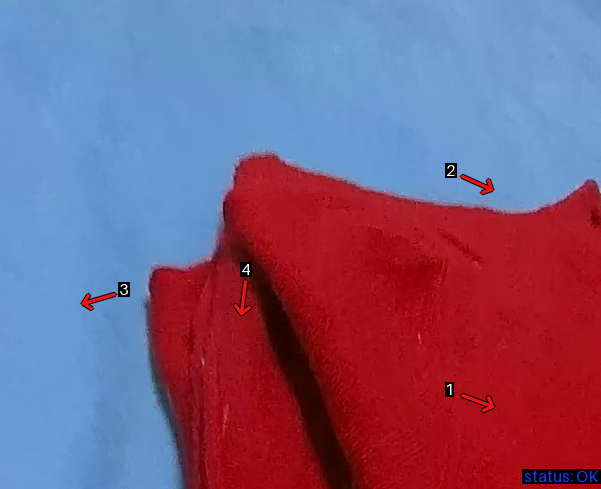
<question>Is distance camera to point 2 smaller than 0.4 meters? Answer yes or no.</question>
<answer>yes</answer>
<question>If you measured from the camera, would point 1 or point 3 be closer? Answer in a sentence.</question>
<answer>Between point 1 and point 3, the one that comes first in depth is point 1.</answer>
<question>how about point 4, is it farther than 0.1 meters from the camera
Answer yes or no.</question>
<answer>yes</answer>
